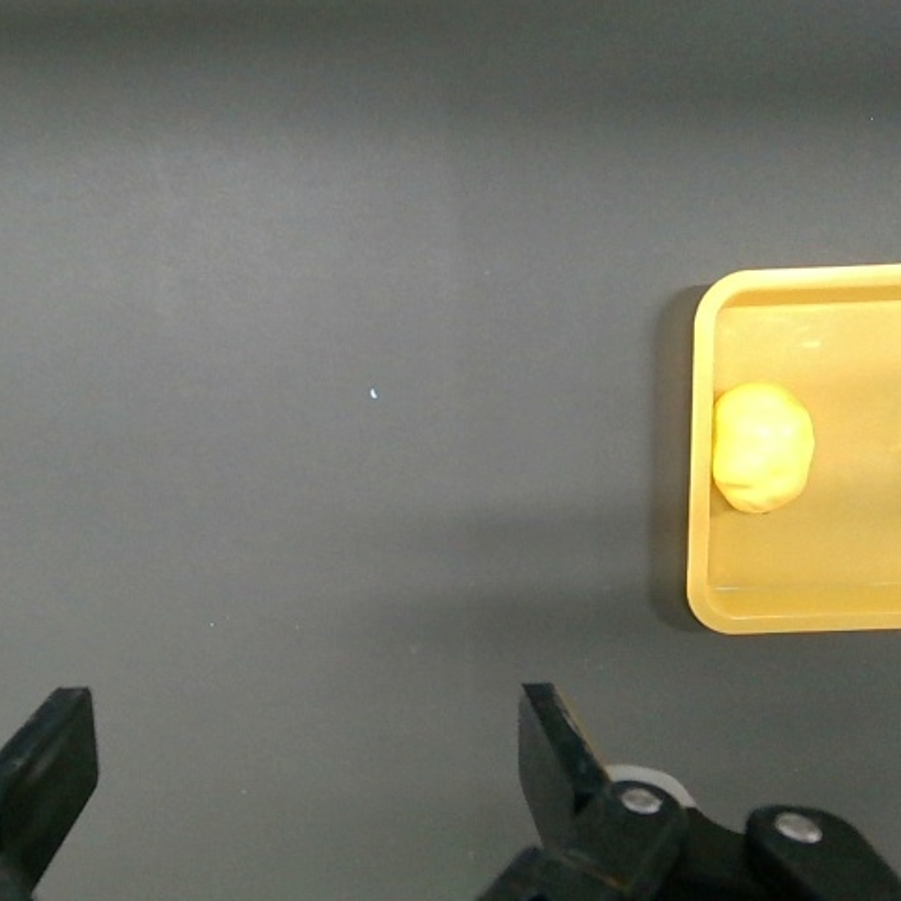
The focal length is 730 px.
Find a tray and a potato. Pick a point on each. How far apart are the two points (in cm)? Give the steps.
Tray: at (875, 607), depth ≈ 53.8 cm
Potato: at (763, 445), depth ≈ 50.0 cm
Gap in the image plane ≈ 16.0 cm
Depth gap = 53.8 - 50.0 = 3.8 cm
Distance = sqrt(gap in the image plane^2 + depth gap^2) = sqrt(16.0^2 + 3.8^2) = 16.4 cm
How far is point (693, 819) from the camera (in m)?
0.107
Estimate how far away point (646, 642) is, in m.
0.567
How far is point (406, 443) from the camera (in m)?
0.547
